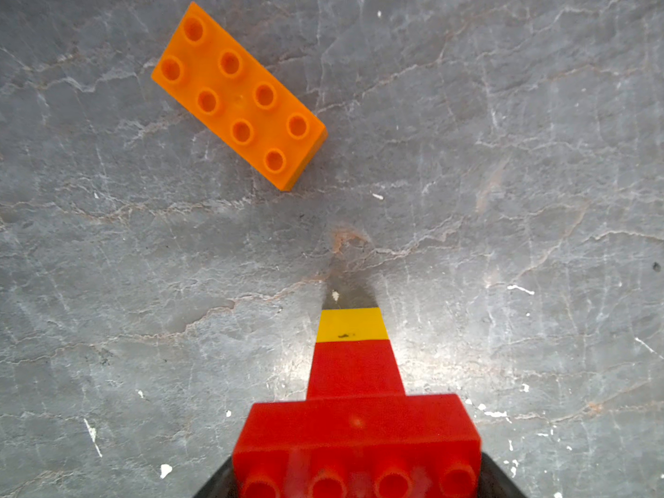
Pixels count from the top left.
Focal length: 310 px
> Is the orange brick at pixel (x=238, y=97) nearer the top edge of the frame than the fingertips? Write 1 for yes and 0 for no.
1
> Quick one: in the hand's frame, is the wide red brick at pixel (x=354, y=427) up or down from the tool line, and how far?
up: 15 mm
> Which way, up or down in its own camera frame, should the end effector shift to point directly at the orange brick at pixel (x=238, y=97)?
up
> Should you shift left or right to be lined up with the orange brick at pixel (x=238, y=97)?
left
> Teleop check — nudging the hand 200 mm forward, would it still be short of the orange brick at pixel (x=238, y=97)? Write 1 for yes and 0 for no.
0
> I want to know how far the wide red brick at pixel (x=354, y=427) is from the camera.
about 88 mm
